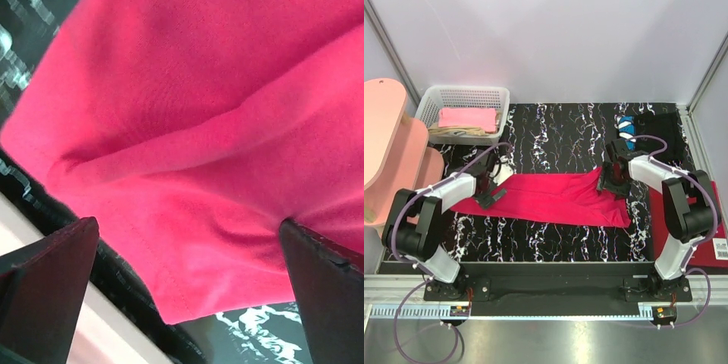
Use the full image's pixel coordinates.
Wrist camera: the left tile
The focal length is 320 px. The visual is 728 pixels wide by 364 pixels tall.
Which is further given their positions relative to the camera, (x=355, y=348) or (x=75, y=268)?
(x=75, y=268)

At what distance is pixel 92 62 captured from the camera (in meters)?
0.138

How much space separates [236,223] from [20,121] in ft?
0.398

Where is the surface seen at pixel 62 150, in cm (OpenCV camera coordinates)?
(-6.0, -1.6, 16.6)

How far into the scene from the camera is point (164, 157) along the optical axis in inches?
5.48

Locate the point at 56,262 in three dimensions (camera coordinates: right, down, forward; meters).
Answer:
(-0.041, 0.027, 0.108)

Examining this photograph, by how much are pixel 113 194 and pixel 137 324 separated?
0.586ft

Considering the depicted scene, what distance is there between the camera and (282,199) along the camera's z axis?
0.135 m

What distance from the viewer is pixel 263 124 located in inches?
4.75

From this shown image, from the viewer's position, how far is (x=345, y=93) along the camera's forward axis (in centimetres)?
10.6

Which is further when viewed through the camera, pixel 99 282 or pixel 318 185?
pixel 99 282

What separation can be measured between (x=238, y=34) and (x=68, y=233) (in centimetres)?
9.5

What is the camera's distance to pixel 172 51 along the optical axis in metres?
0.123

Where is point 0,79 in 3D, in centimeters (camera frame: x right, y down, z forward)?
(-10.3, -5.8, 18.6)

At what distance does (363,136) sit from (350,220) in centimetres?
3.6

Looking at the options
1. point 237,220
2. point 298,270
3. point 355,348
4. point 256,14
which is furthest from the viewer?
point 237,220

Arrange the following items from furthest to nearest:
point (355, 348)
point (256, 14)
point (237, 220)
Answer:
point (237, 220) → point (256, 14) → point (355, 348)

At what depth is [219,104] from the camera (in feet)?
0.417

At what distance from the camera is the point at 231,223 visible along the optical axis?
0.155 meters

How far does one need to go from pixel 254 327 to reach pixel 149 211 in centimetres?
11.2

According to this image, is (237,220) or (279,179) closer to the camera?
(279,179)

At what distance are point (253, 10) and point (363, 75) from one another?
0.042m

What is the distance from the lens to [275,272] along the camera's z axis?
160 mm
